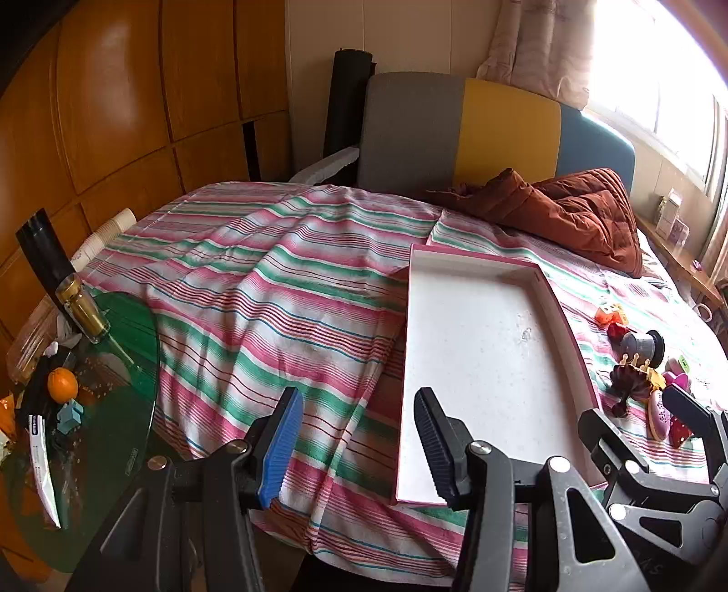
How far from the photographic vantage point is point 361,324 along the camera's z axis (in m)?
0.30

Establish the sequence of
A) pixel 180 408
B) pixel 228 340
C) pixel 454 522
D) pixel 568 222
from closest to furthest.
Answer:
pixel 454 522, pixel 180 408, pixel 228 340, pixel 568 222

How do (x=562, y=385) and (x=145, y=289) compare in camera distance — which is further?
(x=145, y=289)

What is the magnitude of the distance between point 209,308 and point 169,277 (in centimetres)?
13.4

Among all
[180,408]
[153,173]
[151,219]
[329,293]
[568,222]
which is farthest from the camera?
[153,173]

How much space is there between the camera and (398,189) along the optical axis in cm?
101.2

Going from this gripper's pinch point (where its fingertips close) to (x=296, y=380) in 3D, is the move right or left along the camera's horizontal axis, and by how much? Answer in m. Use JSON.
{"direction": "left", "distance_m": 0.056}

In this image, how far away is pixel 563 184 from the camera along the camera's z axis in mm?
546

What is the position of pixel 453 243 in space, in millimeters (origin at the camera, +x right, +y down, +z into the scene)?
(151, -117, 413)

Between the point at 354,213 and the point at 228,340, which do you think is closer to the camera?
the point at 228,340

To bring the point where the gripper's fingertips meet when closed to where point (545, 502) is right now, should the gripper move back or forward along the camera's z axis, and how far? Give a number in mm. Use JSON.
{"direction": "back", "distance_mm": 80}

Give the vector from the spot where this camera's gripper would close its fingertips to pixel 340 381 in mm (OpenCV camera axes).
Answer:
(-15, 22, 112)

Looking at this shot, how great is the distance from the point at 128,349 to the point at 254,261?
0.22 metres

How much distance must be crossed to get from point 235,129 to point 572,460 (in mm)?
1372

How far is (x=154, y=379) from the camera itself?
241 mm

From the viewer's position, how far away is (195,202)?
23.93 inches

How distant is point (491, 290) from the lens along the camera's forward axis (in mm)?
331

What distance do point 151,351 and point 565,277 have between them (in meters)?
0.61

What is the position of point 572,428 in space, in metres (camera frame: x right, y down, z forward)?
(0.205, 0.106, 0.194)

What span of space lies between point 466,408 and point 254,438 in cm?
19.4

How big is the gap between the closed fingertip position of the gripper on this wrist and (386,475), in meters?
0.10

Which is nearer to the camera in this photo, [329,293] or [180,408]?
[180,408]

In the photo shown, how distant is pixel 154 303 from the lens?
1.055 ft

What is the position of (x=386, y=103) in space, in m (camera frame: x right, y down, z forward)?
(0.108, -0.823, 0.841)

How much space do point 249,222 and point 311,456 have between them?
424mm

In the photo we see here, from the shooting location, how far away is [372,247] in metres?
0.40

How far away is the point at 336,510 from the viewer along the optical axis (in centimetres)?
17.0
